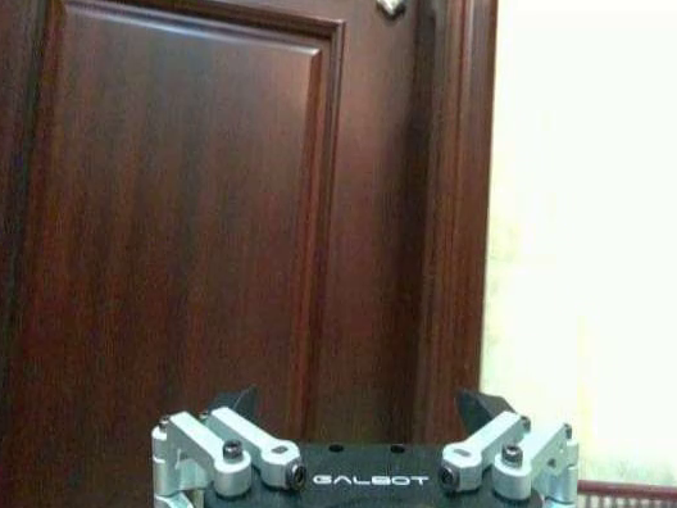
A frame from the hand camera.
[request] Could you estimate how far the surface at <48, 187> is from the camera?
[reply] Roughly 58.7 centimetres.
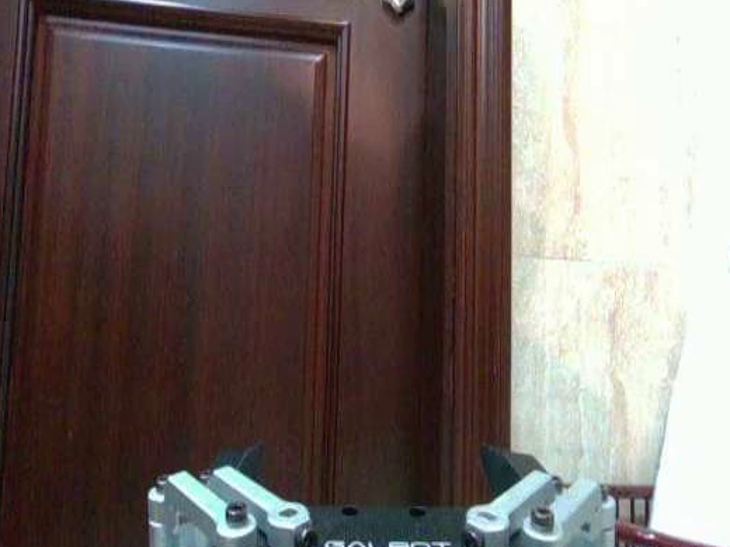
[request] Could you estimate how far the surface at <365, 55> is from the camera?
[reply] Roughly 67.5 centimetres.
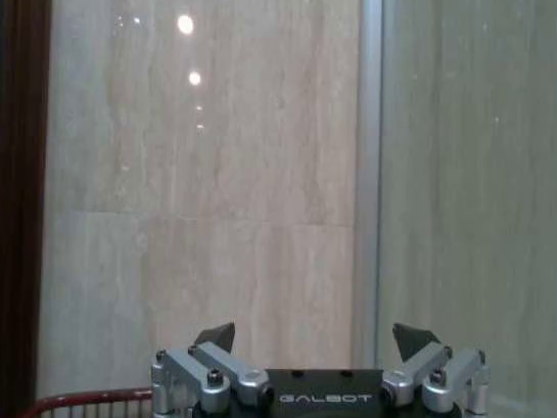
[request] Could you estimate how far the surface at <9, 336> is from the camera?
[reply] Roughly 46.9 centimetres.
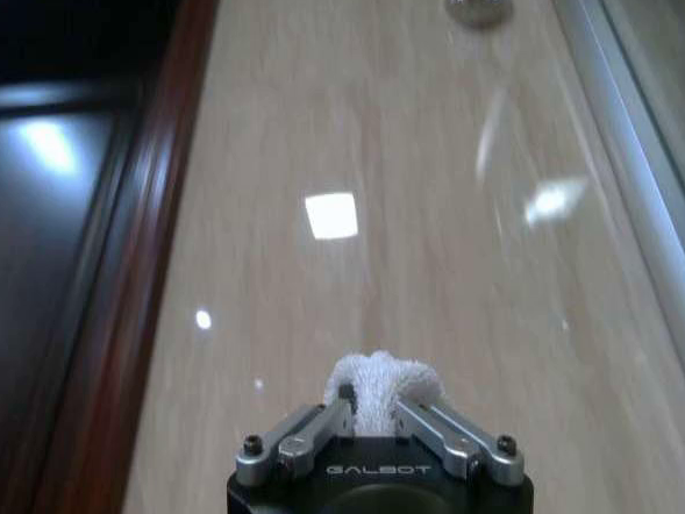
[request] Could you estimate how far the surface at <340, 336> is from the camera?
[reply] Roughly 36.1 centimetres.
